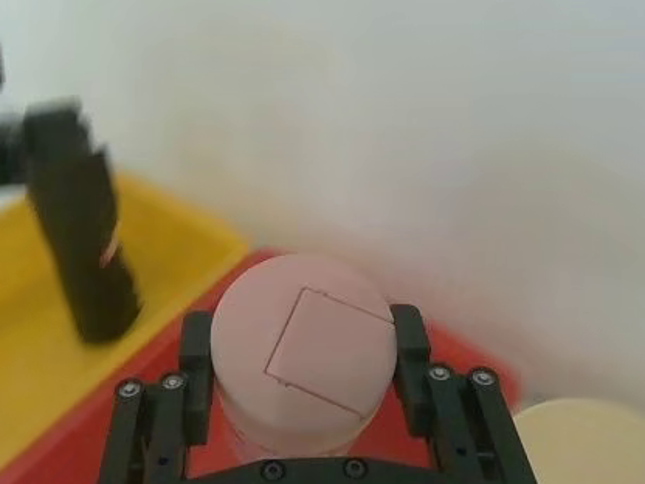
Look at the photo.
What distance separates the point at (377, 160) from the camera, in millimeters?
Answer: 378
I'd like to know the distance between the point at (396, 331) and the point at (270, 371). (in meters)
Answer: 0.034
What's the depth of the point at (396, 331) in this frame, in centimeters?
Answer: 16.1
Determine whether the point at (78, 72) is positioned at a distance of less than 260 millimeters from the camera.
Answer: no
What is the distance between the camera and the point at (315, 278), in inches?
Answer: 6.5
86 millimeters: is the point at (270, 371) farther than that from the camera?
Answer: yes
